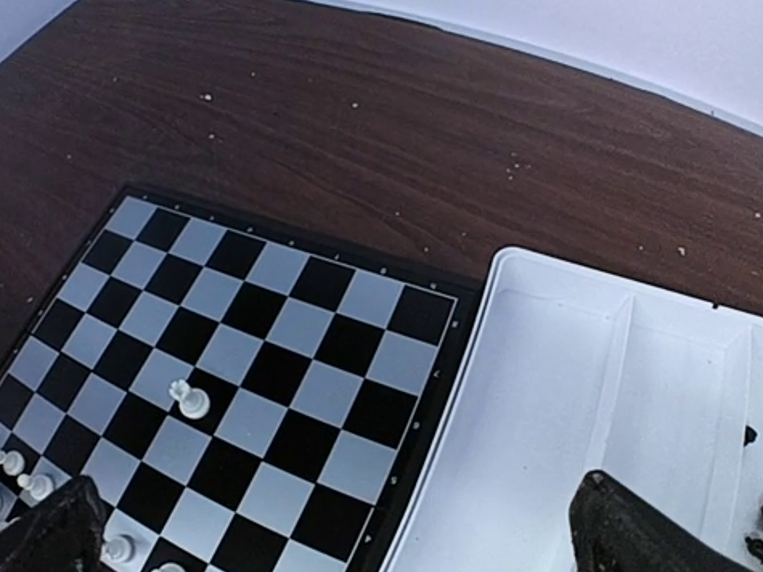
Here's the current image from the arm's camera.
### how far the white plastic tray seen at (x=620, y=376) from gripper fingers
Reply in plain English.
Measured from the fingertips, the white plastic tray seen at (x=620, y=376) is 22.4 cm away.

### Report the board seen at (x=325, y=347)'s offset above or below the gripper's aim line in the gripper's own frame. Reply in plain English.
For the arm to point straight at the board seen at (x=325, y=347), its up/down shift in the gripper's frame is 9.9 cm down.

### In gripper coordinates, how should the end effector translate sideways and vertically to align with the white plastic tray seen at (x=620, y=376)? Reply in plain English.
To line the gripper up with the white plastic tray seen at (x=620, y=376) in its own frame, it should move 15.2 cm to the right and 8.9 cm down.

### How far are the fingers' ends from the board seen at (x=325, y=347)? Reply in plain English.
The Euclidean distance from the gripper fingertips to the board seen at (x=325, y=347) is 21.3 cm.

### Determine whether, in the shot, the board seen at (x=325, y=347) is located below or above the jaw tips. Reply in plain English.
The board seen at (x=325, y=347) appears above the jaw tips in the shot.

